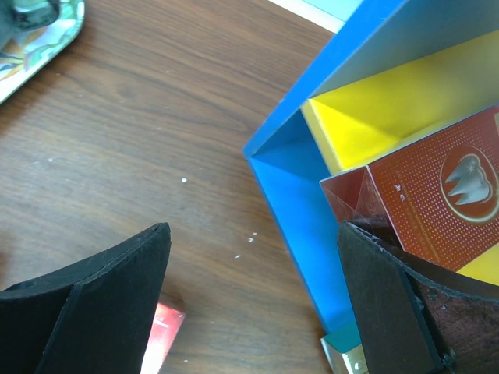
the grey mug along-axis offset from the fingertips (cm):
17.0
